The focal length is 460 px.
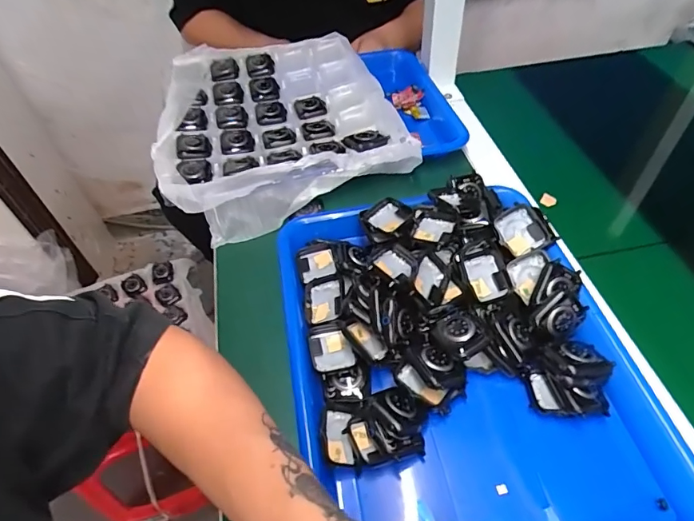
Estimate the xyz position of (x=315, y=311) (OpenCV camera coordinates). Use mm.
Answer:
(-27, 44, 398)

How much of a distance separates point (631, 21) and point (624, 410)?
1.301m

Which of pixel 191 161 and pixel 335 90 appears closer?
pixel 191 161

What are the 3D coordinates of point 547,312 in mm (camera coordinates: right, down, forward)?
(155, 40, 356)

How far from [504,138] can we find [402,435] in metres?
0.674

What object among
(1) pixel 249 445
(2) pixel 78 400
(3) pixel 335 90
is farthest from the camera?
(3) pixel 335 90

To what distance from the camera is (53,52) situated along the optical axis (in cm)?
111.1

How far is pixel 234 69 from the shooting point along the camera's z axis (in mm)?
632

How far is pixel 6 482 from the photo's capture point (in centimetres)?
27.7

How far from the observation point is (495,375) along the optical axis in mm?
361

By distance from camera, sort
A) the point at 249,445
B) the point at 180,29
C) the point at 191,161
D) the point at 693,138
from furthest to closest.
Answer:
the point at 180,29 > the point at 693,138 > the point at 191,161 > the point at 249,445

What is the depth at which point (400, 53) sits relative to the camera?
66.2 centimetres

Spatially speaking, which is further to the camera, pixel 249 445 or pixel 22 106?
pixel 22 106

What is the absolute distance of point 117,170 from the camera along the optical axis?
134.4 cm

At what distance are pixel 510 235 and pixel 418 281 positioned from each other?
0.099m

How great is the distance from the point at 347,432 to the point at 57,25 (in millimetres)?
1185

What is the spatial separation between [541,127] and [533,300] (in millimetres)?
556

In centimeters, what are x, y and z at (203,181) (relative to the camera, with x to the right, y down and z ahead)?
(-15.0, -8.2, 47.9)

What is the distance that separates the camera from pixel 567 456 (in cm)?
31.9

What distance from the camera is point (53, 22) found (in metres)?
1.047

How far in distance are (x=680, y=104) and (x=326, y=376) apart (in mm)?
758

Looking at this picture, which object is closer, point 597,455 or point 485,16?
point 597,455

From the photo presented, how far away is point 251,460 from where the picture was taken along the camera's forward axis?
0.263m
